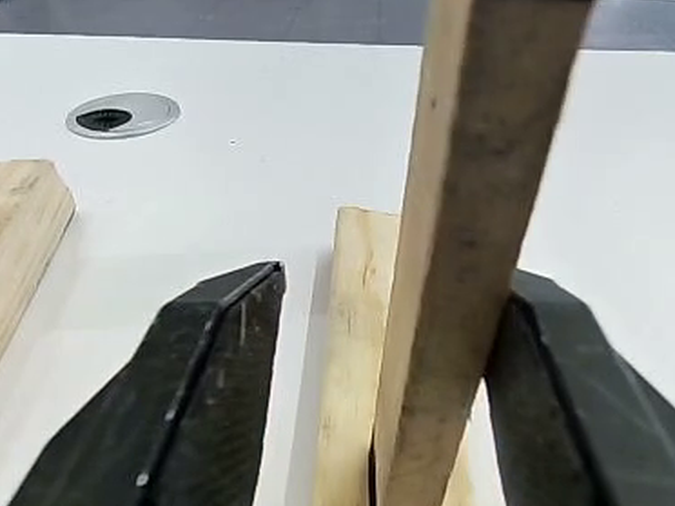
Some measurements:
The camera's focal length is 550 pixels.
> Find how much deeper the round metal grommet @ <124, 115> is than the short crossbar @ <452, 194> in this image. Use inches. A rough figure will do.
10
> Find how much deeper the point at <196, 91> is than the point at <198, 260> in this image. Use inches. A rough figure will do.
5
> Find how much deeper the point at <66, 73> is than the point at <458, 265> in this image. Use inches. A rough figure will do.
12
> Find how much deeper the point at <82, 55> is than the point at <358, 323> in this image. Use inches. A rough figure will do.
9
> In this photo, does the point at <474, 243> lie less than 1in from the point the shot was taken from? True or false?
False.
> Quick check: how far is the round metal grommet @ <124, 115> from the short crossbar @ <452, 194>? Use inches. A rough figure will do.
12
